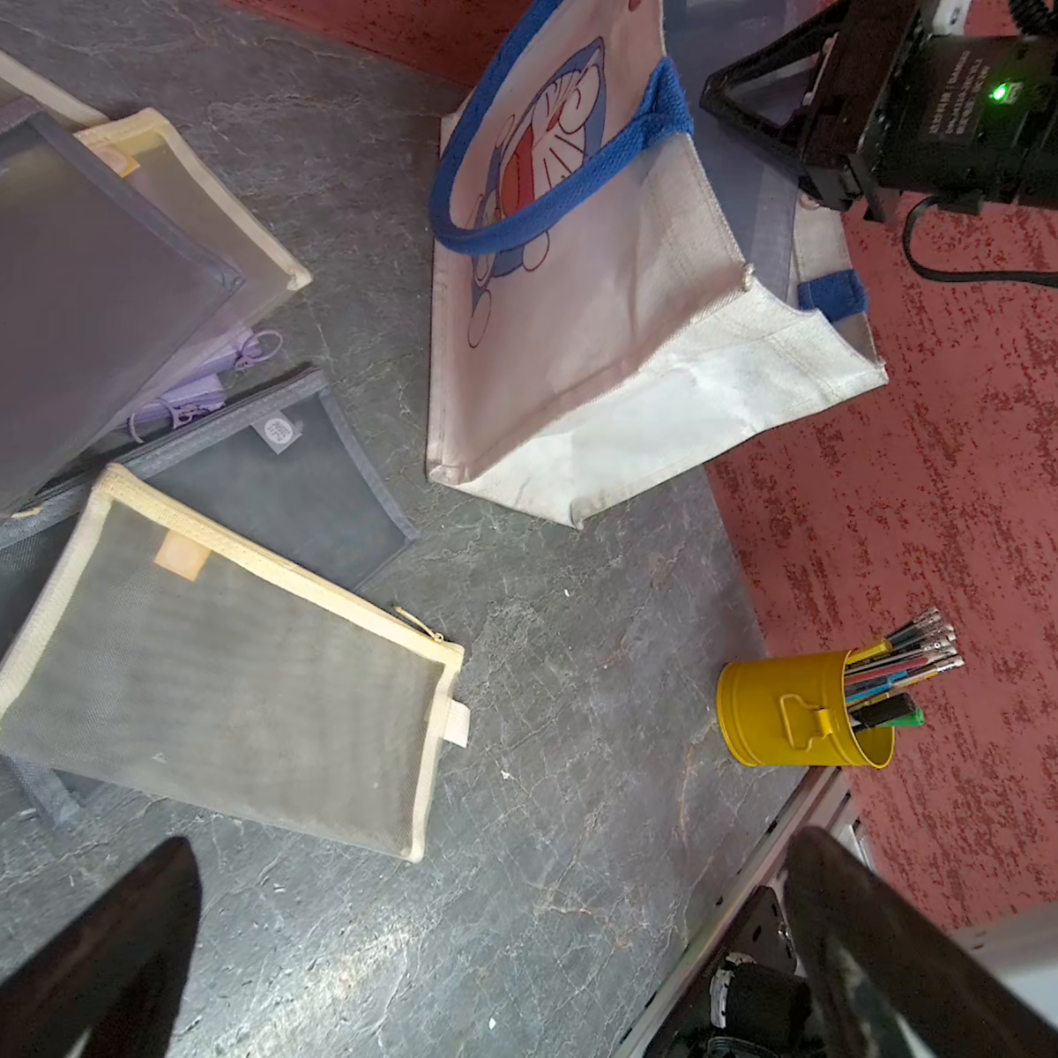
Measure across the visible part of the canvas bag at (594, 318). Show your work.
True size ~ 27.2 cm
Opposite edges: (464, 106), (686, 469)
Size in the image = sqrt((686 - 464)**2 + (469 - 106)**2) = 426 px
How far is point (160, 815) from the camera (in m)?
0.27
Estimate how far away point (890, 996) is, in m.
0.07
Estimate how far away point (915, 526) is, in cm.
58.4
